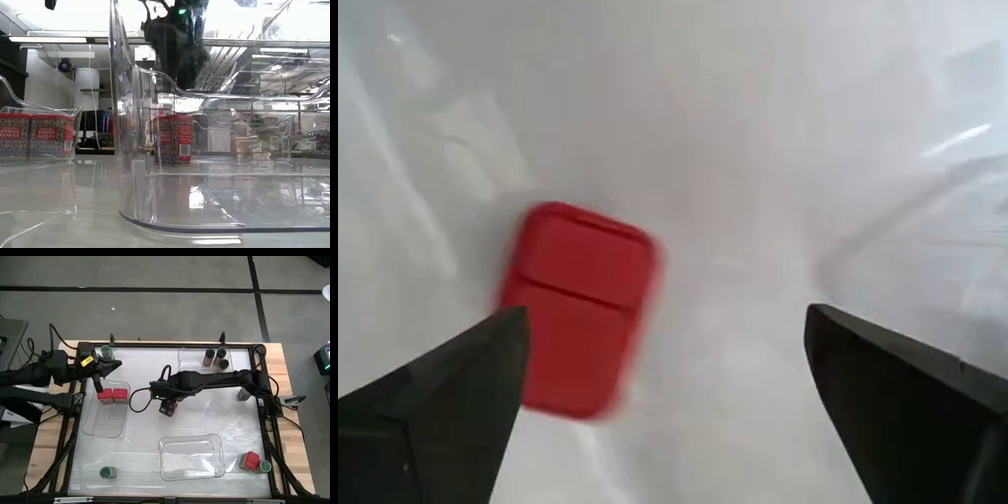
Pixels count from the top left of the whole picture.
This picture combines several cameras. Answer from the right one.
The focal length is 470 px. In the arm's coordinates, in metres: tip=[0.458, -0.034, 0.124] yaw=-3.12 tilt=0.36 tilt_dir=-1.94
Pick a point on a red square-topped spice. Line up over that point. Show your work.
Red square-topped spice: at (577, 308)
Spot straight below the gripper: (641, 299)
Error right in the image ≈ -0.021 m
Error up in the image ≈ -0.003 m
Image right, in the arm's axes = (cos(yaw), sin(yaw)) = (cos(-3.12), sin(-3.12)) = (-1.000, -0.022)
Image up, in the arm's axes = (-sin(yaw), cos(yaw)) = (0.022, -1.000)
Move = error right × image right + error up × image up = -0.021 × (-1.000, -0.022) + (-0.003) × (0.022, -1.000) = (0.021, 0.003) m
Target = tip + move = (0.458, -0.034) + (0.021, 0.003) = (0.479, -0.031) m
Distance to move = √(0.021² + 0.003²) = 0.021 m
Lined up before moving (within 0.02 m)? 0.021 ≥ 0.02, so no
